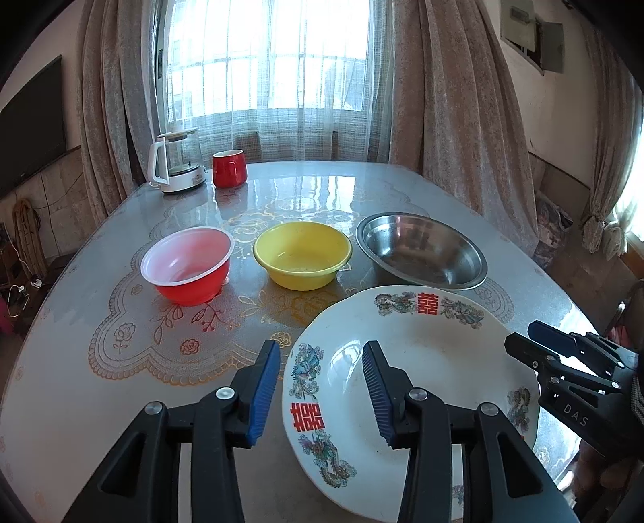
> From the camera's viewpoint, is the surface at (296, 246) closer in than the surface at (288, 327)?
Nope.
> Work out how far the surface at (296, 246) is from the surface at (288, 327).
130 millimetres.
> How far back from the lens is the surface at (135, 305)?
249 millimetres.
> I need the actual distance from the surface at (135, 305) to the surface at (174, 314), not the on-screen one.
69 millimetres.
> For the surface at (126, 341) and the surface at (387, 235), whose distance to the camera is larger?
The surface at (387, 235).
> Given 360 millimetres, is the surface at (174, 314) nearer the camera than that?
Yep.
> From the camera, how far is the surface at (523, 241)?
1065 millimetres.
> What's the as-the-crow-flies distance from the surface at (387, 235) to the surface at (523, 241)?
1321 millimetres.
